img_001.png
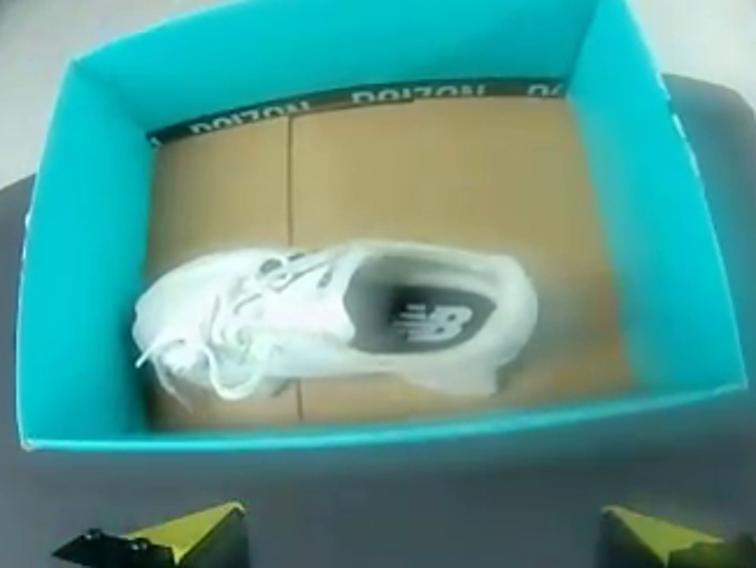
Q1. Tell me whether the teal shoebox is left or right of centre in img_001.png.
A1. left

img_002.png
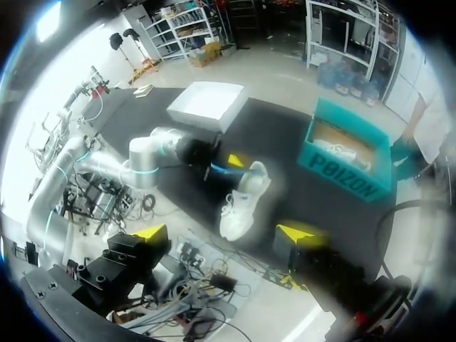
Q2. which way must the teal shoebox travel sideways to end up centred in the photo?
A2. left

